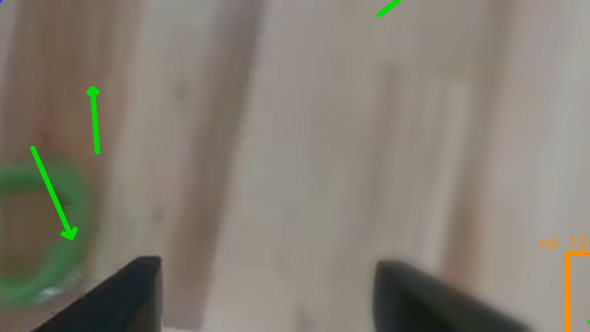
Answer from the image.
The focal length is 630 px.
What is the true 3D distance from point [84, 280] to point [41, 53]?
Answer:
8.3 cm.
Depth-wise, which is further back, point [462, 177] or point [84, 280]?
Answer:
Point [462, 177].
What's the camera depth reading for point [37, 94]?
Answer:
21.5 cm.
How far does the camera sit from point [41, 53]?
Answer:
21.6 cm.
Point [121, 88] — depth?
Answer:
22.3 cm.
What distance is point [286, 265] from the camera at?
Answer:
23.9 cm.
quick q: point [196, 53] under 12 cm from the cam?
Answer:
No.
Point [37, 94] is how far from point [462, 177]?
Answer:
16.5 cm.
